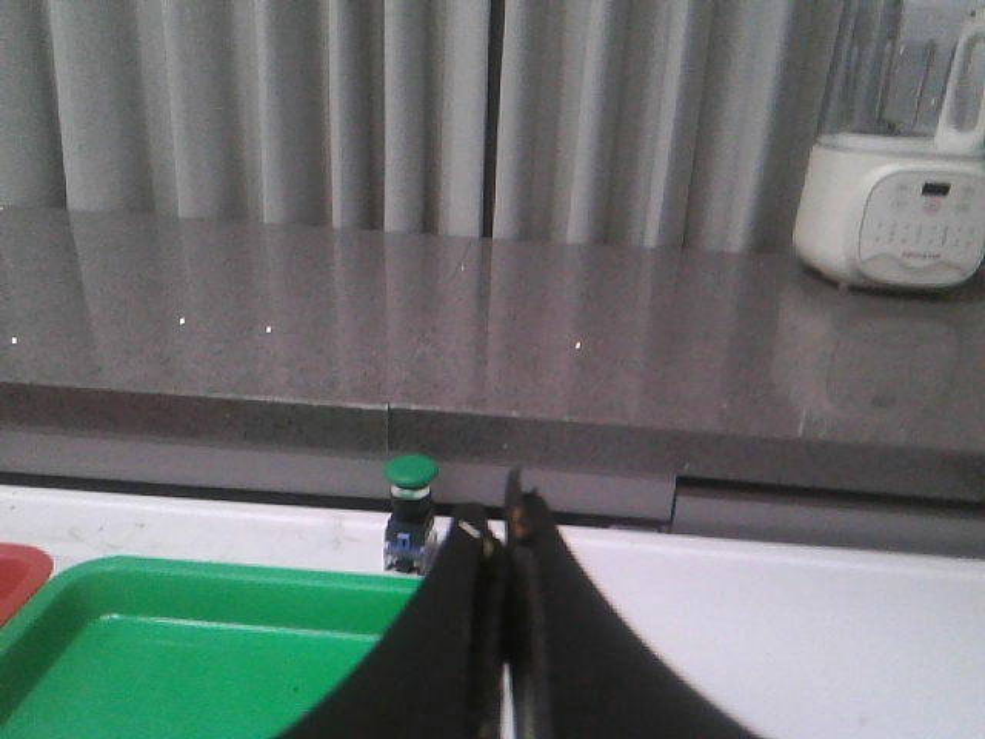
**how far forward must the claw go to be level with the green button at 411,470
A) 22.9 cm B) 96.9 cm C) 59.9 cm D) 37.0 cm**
D) 37.0 cm

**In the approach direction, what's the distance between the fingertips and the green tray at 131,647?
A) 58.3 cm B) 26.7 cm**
B) 26.7 cm

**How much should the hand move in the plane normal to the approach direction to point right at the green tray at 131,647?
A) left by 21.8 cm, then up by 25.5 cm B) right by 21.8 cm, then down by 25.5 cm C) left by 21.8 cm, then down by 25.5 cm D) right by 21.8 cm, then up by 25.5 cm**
C) left by 21.8 cm, then down by 25.5 cm

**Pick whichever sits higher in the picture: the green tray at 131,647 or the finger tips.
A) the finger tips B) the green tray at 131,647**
A) the finger tips

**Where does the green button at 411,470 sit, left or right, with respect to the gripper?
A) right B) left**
B) left

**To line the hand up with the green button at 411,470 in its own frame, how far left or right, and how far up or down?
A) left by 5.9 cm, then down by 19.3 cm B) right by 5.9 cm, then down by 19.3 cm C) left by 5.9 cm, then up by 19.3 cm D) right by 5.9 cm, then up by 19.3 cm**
A) left by 5.9 cm, then down by 19.3 cm

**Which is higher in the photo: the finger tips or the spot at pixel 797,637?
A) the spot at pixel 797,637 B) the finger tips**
B) the finger tips

